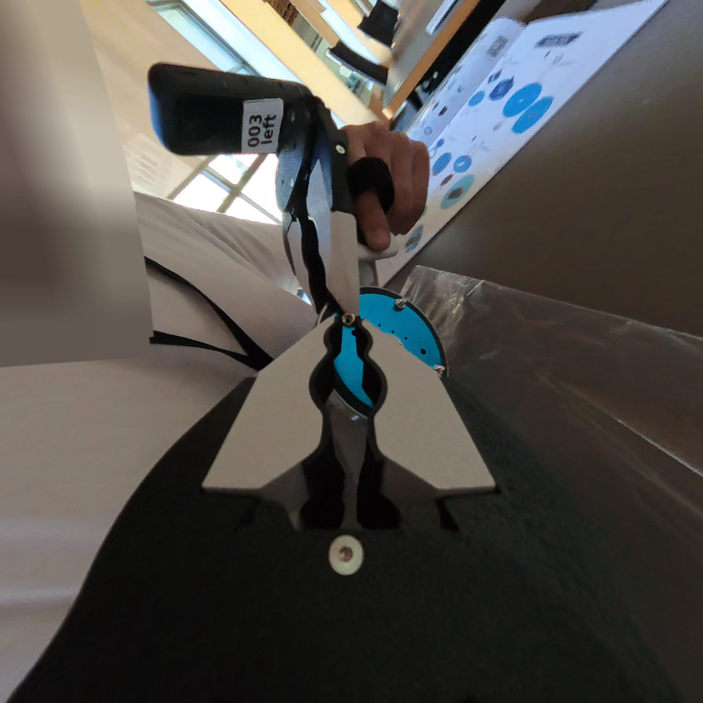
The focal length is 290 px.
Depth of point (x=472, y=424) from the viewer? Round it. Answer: 8 cm
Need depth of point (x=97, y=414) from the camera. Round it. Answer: 21 cm
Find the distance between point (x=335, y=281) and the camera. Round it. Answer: 17 cm
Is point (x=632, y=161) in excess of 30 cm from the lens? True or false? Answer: false
